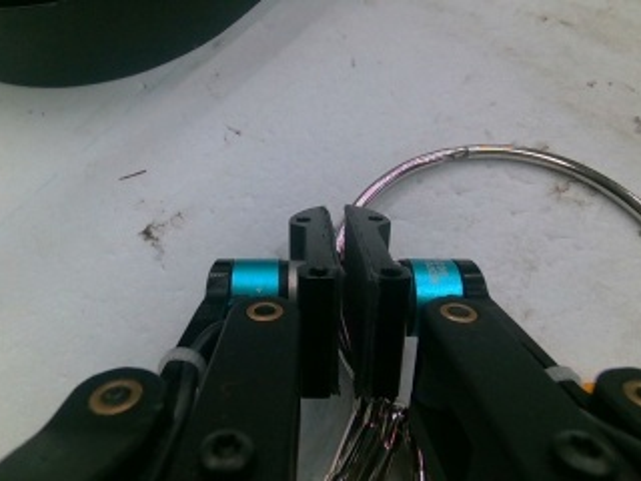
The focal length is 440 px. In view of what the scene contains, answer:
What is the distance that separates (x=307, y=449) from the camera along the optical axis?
0.096 meters

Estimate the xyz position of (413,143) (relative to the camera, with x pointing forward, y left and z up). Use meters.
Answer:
(0.131, -0.028, 0.029)

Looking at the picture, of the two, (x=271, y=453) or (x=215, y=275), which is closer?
(x=271, y=453)

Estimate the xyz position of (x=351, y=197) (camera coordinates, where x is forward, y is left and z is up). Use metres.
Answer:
(0.124, -0.009, 0.012)

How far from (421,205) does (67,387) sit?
0.338 feet

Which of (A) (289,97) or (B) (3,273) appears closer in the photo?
(B) (3,273)

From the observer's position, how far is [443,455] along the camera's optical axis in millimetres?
68

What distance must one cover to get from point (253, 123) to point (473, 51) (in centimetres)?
7.7

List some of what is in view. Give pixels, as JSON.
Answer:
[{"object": "key ring", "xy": [563, 241]}]

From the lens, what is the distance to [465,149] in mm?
128

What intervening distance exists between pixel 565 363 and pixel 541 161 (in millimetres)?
56

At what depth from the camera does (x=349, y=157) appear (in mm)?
130

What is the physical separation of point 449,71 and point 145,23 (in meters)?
0.099

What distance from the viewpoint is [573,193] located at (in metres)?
0.122

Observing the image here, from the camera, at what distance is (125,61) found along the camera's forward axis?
0.142 m

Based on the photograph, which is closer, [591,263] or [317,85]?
[591,263]

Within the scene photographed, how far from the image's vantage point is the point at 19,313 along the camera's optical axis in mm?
112

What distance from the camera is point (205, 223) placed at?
0.122 meters
